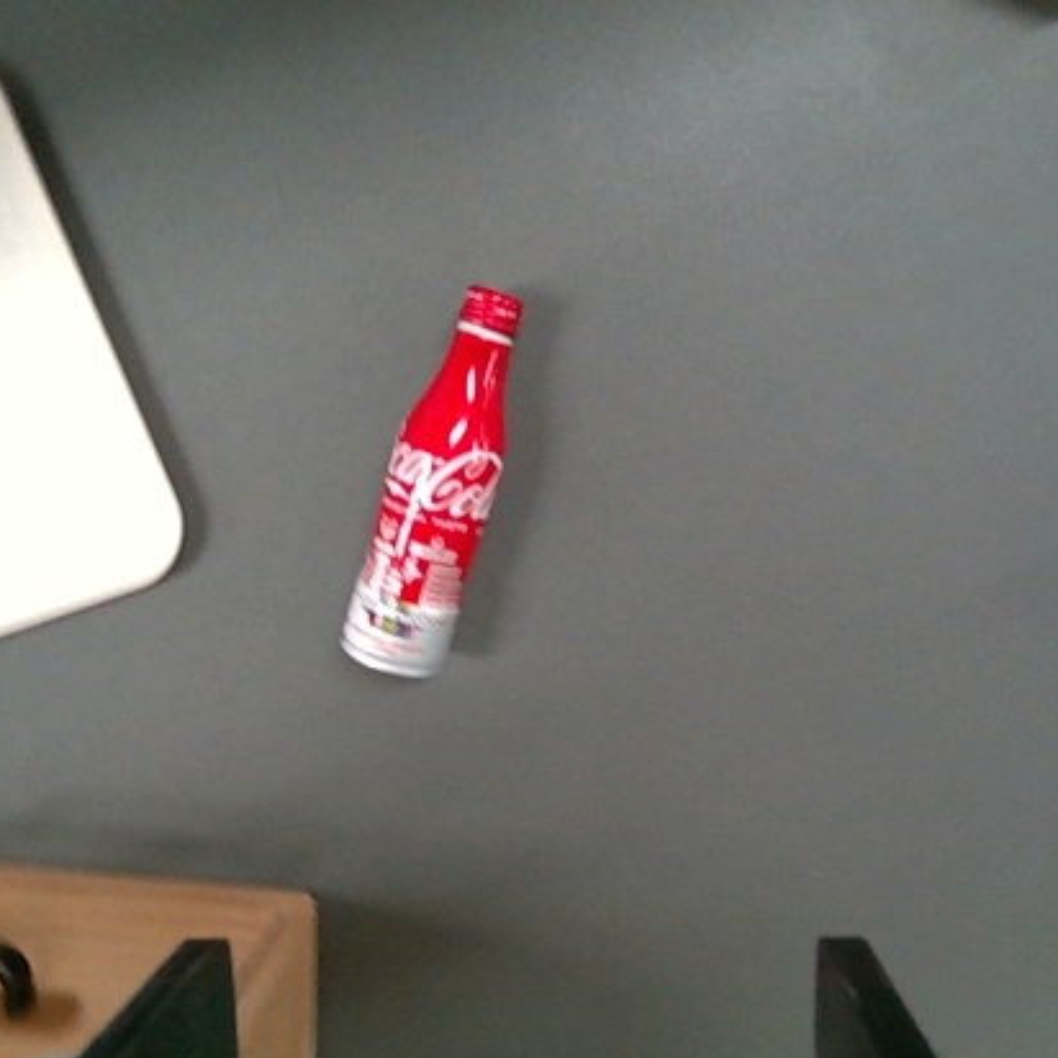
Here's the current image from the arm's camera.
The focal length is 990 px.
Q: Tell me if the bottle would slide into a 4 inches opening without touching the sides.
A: Yep
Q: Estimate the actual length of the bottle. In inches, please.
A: 7.3 inches
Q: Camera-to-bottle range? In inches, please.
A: 17.8 inches
